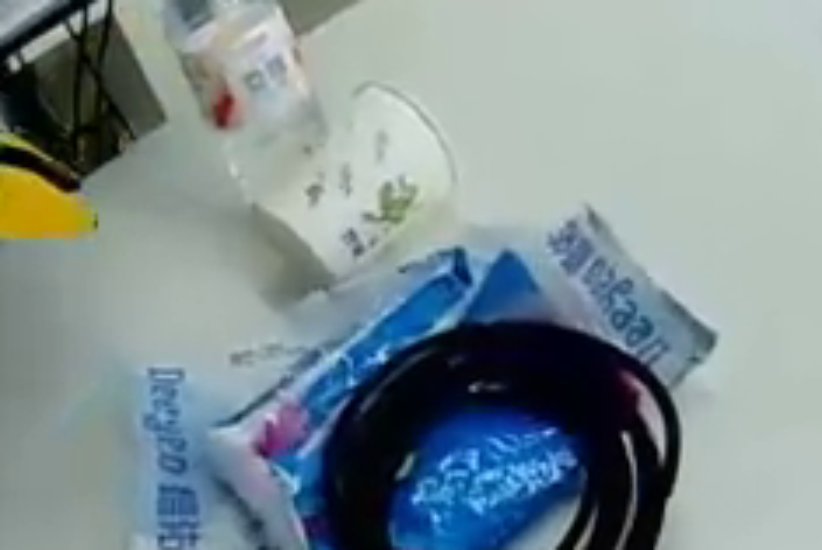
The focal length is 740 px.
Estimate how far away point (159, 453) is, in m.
0.27
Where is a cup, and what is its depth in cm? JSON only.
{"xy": [376, 190], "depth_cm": 31.9}
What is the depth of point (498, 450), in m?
0.23
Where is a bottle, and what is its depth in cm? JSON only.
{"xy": [243, 68], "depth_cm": 34.3}
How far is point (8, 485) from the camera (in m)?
0.32
